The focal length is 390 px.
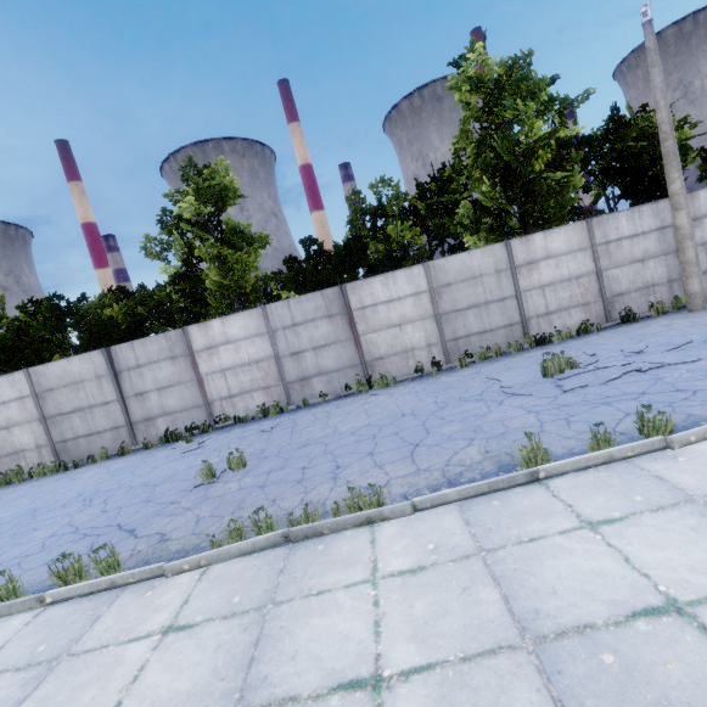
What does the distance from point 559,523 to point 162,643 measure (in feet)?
12.3

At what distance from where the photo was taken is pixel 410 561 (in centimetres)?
362

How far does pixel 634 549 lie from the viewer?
299 cm

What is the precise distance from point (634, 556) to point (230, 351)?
1298 cm

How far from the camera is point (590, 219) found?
13121mm

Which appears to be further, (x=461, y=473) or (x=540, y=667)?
(x=461, y=473)

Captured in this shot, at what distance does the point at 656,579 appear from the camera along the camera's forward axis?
8.70ft

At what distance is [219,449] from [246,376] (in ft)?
12.9

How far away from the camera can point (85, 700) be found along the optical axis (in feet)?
10.0

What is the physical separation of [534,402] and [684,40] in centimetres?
11286

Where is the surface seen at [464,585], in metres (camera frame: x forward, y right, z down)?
(3.12, 0.91, 1.90)

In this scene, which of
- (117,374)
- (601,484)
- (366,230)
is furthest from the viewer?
(366,230)

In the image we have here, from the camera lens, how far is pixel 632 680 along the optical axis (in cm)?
206

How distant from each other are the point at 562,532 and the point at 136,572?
471cm

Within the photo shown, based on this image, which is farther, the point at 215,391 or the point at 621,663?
the point at 215,391

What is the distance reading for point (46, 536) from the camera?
7275 mm

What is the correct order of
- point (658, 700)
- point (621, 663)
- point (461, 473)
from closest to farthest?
1. point (658, 700)
2. point (621, 663)
3. point (461, 473)

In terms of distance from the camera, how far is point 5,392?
14.3 meters

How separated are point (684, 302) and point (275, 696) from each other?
16.6 meters

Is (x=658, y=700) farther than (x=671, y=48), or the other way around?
(x=671, y=48)

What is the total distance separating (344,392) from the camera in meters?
13.4

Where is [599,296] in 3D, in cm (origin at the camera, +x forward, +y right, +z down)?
(1335, 860, -199)

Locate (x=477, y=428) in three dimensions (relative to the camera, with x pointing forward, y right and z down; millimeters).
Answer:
(6680, 2166, 1318)
